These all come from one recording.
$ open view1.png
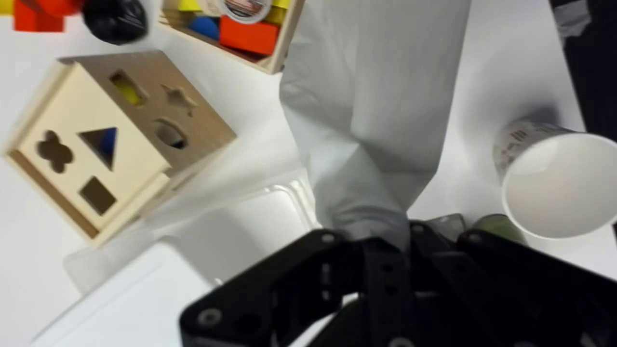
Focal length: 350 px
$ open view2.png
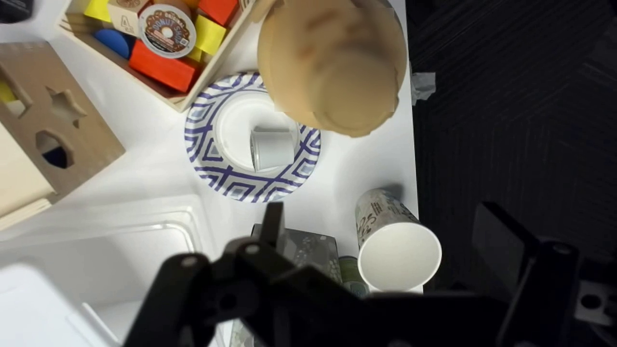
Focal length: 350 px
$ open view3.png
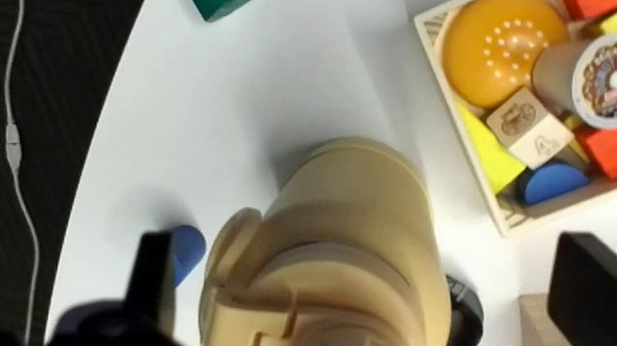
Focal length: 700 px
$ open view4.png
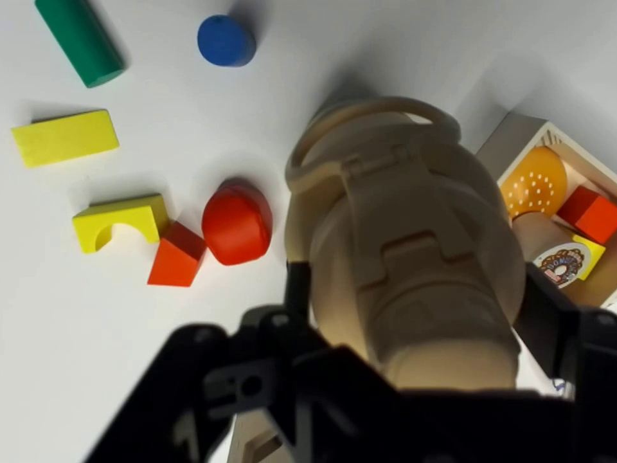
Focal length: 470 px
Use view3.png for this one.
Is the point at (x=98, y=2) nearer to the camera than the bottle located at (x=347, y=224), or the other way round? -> The bottle located at (x=347, y=224)
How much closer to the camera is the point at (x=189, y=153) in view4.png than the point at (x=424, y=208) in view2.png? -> 102.3 centimeters
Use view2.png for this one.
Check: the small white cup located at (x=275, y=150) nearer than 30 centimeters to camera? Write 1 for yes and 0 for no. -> 0
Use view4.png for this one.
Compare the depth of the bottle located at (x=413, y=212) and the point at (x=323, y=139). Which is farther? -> The point at (x=323, y=139)
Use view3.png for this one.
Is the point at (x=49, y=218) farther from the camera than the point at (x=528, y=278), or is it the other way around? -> The point at (x=49, y=218)
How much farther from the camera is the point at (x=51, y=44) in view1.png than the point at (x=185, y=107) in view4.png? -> 10.7 centimeters
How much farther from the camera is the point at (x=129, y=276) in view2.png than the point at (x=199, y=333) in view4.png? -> 38.1 centimeters
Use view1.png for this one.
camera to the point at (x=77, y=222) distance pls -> Around 36.8 centimeters
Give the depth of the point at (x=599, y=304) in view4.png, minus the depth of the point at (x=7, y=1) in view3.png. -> -99.9 centimeters
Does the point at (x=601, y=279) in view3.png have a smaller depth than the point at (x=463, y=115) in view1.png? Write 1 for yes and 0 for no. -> 1
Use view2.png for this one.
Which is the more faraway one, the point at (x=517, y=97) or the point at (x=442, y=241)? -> The point at (x=442, y=241)
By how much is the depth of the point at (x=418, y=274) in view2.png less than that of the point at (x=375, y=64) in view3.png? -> 7.7 centimeters
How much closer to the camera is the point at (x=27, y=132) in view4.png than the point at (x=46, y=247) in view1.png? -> 26.2 centimeters
